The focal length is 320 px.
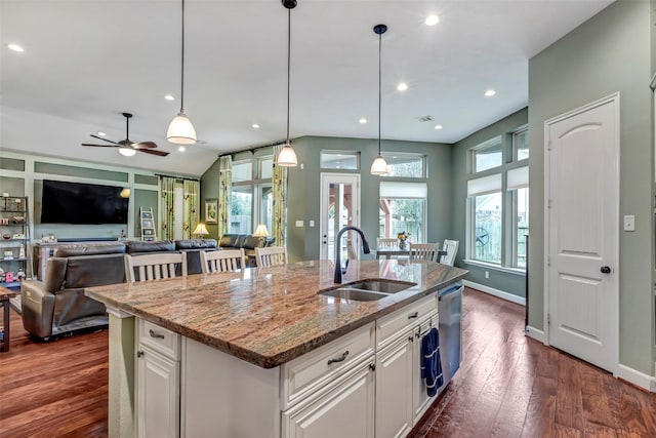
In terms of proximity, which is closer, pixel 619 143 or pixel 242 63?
pixel 619 143

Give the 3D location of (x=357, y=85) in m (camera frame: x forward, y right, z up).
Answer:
(4.23, 0.38, 1.75)

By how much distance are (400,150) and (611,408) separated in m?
5.42

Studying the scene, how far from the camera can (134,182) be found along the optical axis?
827cm

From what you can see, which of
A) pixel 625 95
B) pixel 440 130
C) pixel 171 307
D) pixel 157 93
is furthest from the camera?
pixel 440 130

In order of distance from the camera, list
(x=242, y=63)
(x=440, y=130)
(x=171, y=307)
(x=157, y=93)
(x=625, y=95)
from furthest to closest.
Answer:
(x=440, y=130), (x=157, y=93), (x=242, y=63), (x=625, y=95), (x=171, y=307)

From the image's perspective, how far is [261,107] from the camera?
509 cm

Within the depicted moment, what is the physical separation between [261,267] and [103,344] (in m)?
2.01

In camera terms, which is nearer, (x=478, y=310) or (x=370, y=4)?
(x=370, y=4)

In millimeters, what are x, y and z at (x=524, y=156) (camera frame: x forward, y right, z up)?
(5164, 3142, 1001)

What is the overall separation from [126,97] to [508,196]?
6.24m

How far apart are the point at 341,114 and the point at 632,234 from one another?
3989mm

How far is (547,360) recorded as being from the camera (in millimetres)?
2936

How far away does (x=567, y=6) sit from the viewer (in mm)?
2717

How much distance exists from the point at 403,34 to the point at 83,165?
7728 millimetres

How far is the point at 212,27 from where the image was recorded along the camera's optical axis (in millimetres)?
2994

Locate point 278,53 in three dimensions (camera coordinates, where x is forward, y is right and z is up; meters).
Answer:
(3.46, -0.53, 1.77)

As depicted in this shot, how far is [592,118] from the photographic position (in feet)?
9.34

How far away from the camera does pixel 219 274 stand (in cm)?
236

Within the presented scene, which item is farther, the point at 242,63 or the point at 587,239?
the point at 242,63

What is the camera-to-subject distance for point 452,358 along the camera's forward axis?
239 centimetres

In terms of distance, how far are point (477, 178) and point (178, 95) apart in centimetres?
540

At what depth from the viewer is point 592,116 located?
2.85 m
